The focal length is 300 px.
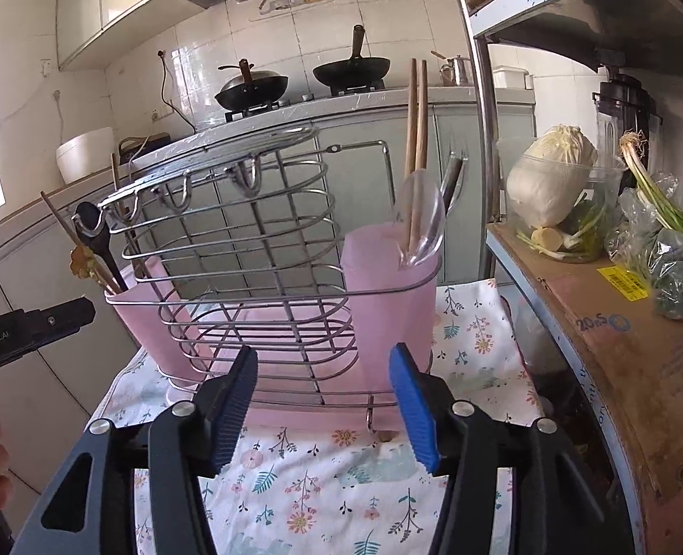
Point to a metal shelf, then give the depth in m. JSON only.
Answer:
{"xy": [565, 330], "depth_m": 0.269}

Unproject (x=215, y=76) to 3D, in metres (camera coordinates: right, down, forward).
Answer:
(-0.648, -1.061, 1.229)

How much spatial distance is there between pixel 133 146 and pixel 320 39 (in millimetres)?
1041

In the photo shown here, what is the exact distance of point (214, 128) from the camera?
34.40 inches

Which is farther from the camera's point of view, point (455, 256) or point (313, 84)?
point (313, 84)

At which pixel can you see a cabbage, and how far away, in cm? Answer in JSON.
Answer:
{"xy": [552, 180], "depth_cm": 32.7}

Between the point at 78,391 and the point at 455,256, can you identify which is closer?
the point at 78,391

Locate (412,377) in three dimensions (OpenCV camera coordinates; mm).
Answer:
(24, 33, 94)

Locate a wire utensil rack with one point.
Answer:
(244, 254)

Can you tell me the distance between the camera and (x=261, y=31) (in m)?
1.103

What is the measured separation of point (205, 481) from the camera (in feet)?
0.688

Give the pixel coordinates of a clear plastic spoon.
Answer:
(422, 219)

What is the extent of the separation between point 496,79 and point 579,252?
824 mm

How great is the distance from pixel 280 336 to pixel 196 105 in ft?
5.175

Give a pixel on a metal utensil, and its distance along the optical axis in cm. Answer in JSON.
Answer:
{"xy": [453, 180], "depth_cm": 13.9}

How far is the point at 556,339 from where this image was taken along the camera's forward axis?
30.2cm

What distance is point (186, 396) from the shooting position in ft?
0.853

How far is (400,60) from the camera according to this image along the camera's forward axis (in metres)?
1.163

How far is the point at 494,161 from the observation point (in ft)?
1.520

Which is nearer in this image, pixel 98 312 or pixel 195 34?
pixel 98 312

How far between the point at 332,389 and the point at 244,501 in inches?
5.12

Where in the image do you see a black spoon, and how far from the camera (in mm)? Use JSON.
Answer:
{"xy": [95, 234], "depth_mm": 205}

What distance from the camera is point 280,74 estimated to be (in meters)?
1.233
